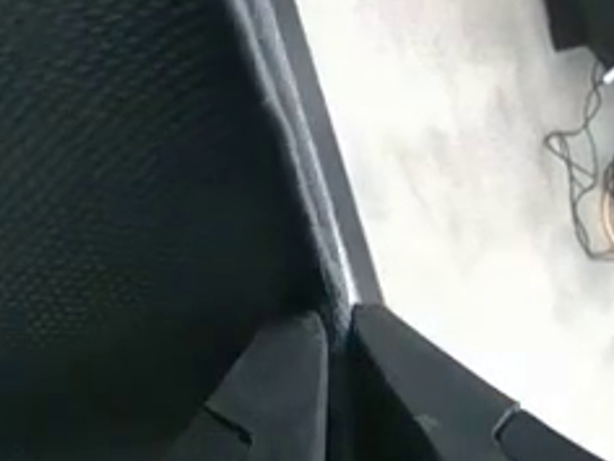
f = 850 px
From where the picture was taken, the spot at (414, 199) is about two hundred six centimetres away.
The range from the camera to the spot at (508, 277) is two hundred thirty-three centimetres.
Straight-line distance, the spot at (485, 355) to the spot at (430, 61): seventy-seven centimetres.
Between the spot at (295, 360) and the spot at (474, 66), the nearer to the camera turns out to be the spot at (295, 360).
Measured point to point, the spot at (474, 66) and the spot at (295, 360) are two hundred twenty-six centimetres apart.
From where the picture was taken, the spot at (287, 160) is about eleven centimetres away.
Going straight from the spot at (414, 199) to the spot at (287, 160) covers one hundred ninety-seven centimetres.
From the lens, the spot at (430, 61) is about two hundred thirteen centimetres away.
